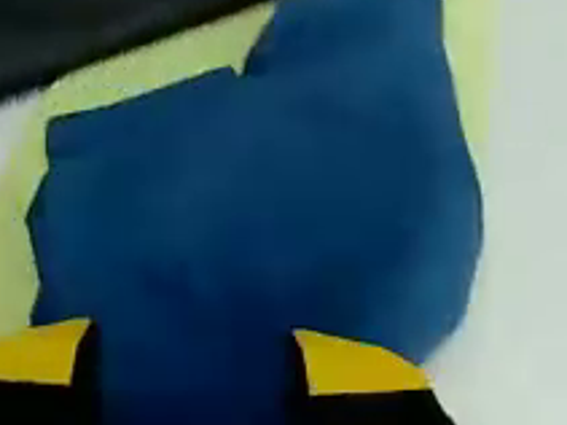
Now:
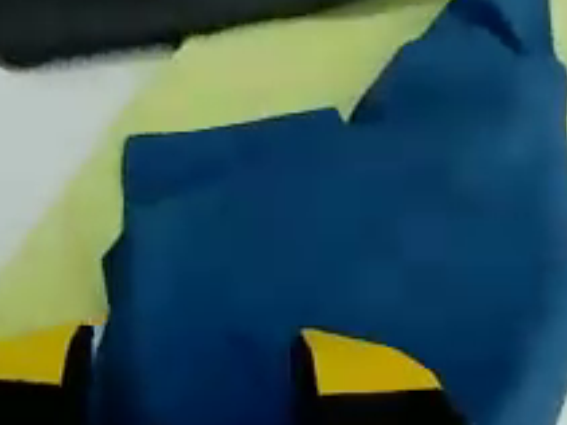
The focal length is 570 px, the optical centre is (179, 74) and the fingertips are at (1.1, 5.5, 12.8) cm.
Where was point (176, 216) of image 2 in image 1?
[84, 175]
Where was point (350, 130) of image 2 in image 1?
[243, 81]
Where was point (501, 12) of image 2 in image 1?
out of view
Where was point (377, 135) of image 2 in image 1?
[266, 81]
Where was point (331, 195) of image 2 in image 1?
[222, 137]
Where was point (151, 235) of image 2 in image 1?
[64, 193]
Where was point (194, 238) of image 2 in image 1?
[101, 189]
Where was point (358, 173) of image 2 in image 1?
[250, 116]
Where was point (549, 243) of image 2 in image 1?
[432, 149]
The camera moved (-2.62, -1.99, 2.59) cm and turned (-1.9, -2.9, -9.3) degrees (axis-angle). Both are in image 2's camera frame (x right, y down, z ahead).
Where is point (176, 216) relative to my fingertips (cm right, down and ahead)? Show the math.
Same point in image 1: (84, 175)
Lens distortion: small
Corrected for the turn = (84, 175) rotated by (1.9, 2.9, 9.3) degrees = (100, 141)
Disparity in x = 100 - 176 = -76 px
Pixels from centre = 100 - 179 = -79 px
Depth = (focal length * move right - pixels from centre * move ahead) / disparity = (570 * (-2.62) - (-79) * 2.59) / (-76) = (-1493.4 - (-204.61)) / (-76) = -1288.79 / (-76) = 17.0 cm
Right of the camera = (x - centre x) * depth / focal length = (176 - 179) * 17.0 / 570 = -0.1 cm
Down from the camera = (y - centre y) * depth / focal length = (216 - 74) * 17.0 / 570 = 4.2 cm
Offset = (right, down, depth) - fingertips = (-0.1, 4.2, 17.0) - (1.1, 5.5, 12.8) = (-1.2, -1.3, 4.2) cm
If I closed now, would that point be between the fingertips? no
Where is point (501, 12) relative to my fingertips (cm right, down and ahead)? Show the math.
Same point in image 1: out of view, so can't triangulate
Depth ~ 22.3 cm
Right of the camera ~ 14.3 cm
Down from the camera ~ -2.8 cm
Offset = (right, down, depth) - fingertips = (14.3, -2.8, 22.3) - (1.1, 5.5, 12.8) = (13.2, -8.3, 9.5) cm
If I closed now, would that point be between the fingertips? no
